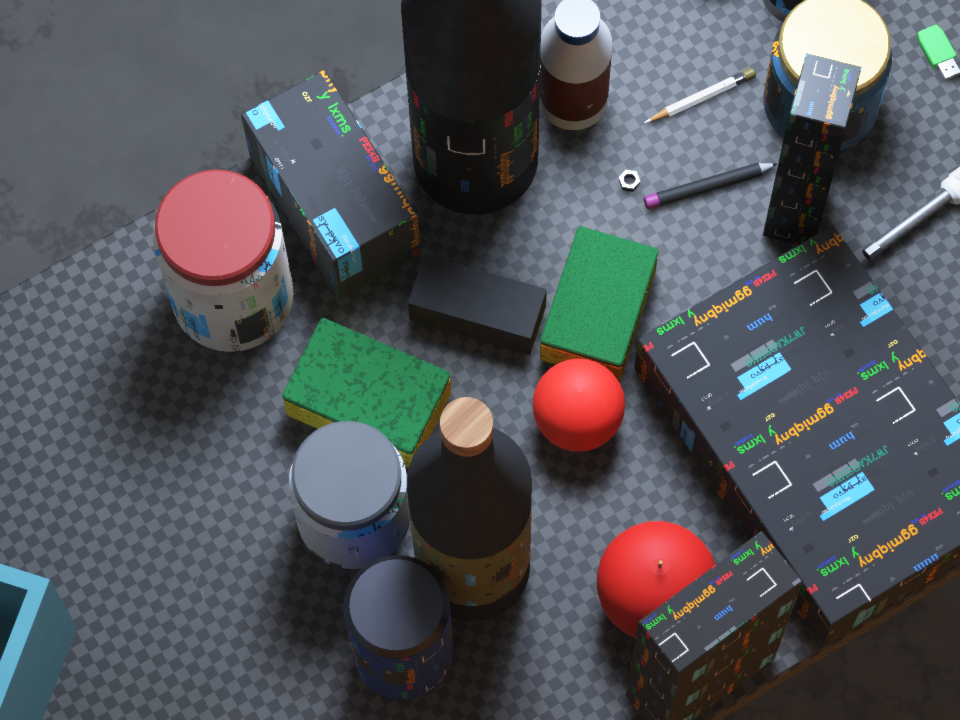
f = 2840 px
[request] How far are the nut at <631, 175> and the jar at <223, 260> from each other? Say it as you would aloud.
[reply] One foot
[request] Quick one: depth of the bottle at <575, 66>? Say it as you would aloud.
[reply] Six feet
[request] Guess how far the jar at <223, 260> is from the lens. Say it as you would aloud.
[reply] Six feet
